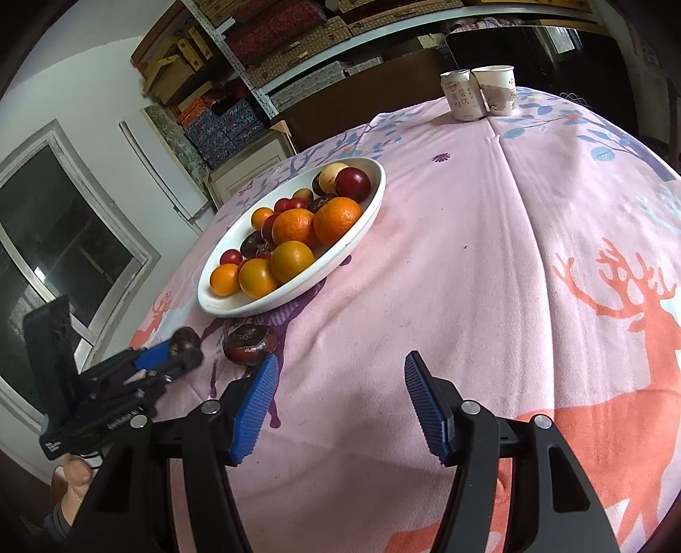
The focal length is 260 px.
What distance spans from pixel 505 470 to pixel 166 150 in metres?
1.820

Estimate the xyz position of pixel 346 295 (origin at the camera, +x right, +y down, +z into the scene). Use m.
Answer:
(0.003, 0.004, 0.204)

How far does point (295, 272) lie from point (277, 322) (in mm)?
48

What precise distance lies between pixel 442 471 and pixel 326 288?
6.51 inches

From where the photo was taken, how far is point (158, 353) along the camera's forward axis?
199 millimetres

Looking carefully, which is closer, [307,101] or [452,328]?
[452,328]

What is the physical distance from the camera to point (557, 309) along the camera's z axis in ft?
0.362

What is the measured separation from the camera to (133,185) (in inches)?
39.87

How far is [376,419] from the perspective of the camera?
0.419ft

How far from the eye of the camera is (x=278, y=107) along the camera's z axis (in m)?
1.087

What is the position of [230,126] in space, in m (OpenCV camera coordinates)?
(-0.657, -0.959, 1.220)

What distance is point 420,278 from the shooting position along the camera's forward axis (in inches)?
7.06

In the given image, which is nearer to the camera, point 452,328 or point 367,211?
point 452,328

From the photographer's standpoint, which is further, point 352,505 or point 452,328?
point 452,328

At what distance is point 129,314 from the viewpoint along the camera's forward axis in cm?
95.8

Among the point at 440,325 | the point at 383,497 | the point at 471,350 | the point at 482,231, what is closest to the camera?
the point at 383,497

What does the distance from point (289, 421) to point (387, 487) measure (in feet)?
0.257

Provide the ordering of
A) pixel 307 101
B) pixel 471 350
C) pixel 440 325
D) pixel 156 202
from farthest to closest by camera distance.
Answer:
pixel 156 202 > pixel 307 101 > pixel 440 325 > pixel 471 350

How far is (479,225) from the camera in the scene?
0.182 m

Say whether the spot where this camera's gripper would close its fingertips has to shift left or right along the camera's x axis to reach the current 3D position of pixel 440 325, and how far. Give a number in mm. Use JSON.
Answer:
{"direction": "right", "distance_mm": 57}

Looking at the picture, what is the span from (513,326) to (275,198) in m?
0.362

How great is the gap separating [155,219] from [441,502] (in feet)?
5.260

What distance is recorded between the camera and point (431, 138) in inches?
13.32

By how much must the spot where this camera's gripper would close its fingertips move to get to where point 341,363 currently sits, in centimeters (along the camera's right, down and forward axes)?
(-0.2, 1.1, 3.7)

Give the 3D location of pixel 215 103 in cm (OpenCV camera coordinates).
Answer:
(-78.5, -114.8, 116.5)

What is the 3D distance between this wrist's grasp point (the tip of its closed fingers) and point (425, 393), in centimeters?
5.1

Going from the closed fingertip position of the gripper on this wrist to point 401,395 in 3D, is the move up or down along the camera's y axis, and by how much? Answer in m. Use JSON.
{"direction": "down", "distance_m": 0.020}
